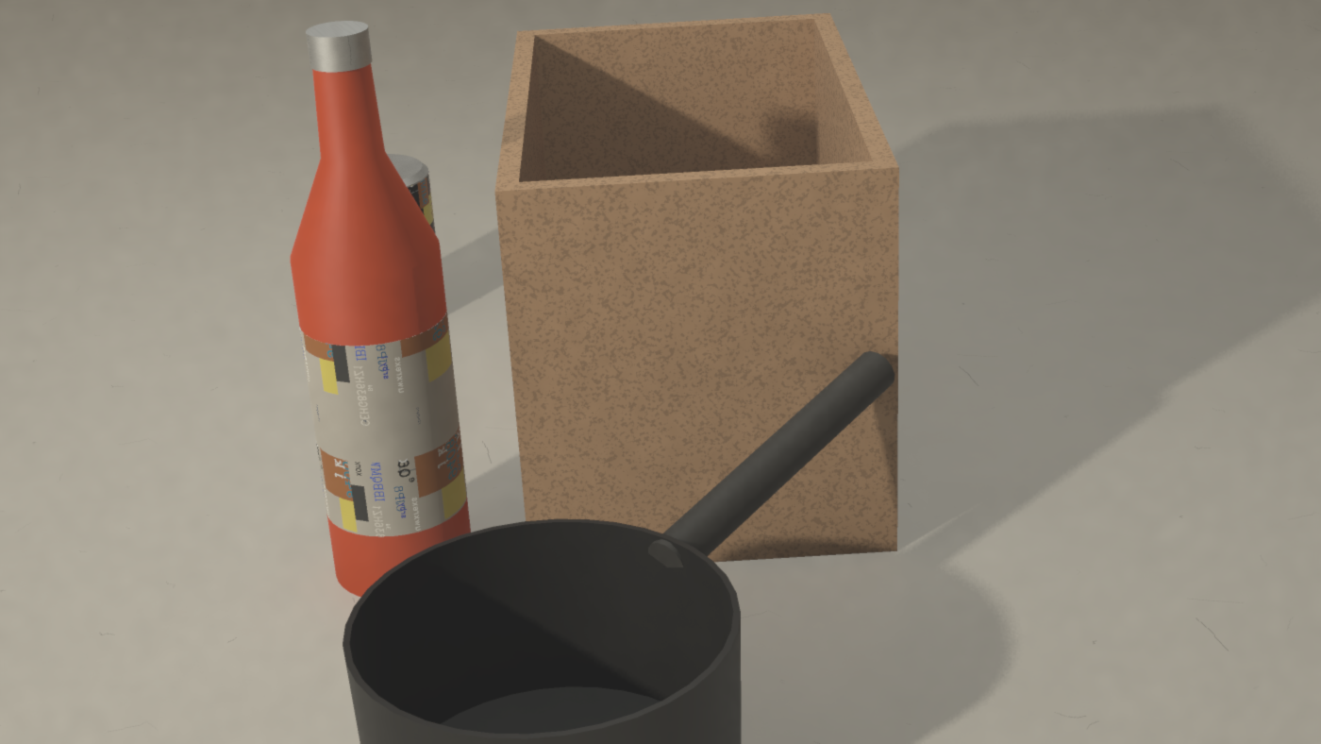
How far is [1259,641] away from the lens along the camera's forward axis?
0.93 m

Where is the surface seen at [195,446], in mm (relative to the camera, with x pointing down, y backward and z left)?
(47, -1177, 292)

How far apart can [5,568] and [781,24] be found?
57.1cm

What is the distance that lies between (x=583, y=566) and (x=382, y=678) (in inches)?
4.25

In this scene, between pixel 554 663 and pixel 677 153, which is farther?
pixel 677 153

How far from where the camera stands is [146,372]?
1281 millimetres

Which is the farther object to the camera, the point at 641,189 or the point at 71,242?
the point at 71,242

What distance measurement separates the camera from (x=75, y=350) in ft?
4.33

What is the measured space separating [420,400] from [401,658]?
0.15 metres

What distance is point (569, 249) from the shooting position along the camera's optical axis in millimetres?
939

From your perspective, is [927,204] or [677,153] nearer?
[677,153]

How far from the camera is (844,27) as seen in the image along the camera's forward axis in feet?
6.51

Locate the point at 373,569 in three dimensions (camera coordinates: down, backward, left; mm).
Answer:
(105, -993, 152)

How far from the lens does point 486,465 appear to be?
1.13 meters

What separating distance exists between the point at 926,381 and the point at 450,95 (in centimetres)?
78.1

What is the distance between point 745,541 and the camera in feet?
3.33

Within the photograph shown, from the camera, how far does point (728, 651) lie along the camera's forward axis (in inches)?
30.43
